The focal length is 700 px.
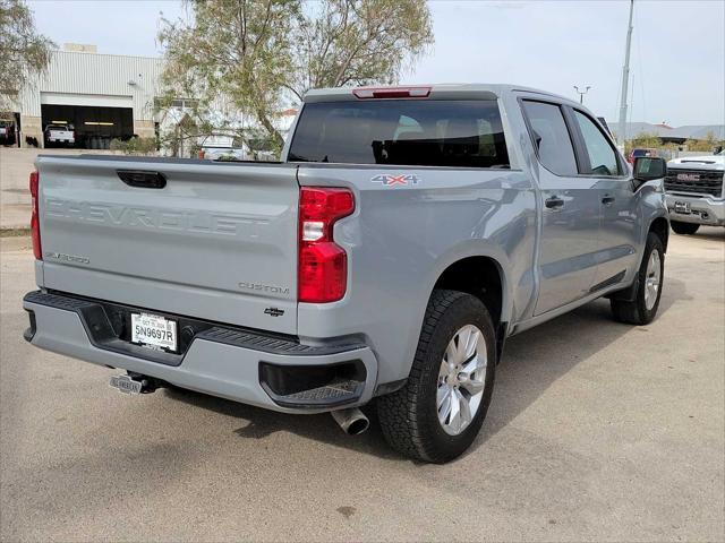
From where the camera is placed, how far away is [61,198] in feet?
11.5

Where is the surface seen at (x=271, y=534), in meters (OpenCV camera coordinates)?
(-0.38, 1.10, 2.91)

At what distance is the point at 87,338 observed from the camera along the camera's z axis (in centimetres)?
337

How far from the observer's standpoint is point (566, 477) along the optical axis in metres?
3.47

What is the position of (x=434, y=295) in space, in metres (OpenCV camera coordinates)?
(0.36, 0.12, 3.46)

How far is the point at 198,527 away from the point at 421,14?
1504 centimetres

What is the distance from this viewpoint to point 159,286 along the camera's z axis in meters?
3.18

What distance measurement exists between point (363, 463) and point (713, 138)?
180 feet

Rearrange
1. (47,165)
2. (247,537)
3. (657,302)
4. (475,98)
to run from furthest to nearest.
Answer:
1. (657,302)
2. (475,98)
3. (47,165)
4. (247,537)

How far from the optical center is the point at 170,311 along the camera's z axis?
316 centimetres

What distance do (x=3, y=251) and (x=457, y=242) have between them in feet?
29.2

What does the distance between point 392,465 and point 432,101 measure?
7.57 feet

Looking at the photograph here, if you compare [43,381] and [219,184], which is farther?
[43,381]

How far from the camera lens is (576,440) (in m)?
3.92

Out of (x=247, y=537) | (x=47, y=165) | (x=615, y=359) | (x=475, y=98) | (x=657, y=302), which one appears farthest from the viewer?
(x=657, y=302)

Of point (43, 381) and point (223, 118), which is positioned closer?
point (43, 381)

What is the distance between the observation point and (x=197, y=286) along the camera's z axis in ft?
10.0

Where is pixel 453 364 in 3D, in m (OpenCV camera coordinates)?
(0.46, 0.48, 3.54)

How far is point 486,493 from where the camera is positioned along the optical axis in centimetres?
329

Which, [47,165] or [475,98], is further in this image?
[475,98]

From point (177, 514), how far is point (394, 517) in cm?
95

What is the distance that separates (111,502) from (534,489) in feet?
6.44

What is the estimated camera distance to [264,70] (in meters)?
13.4
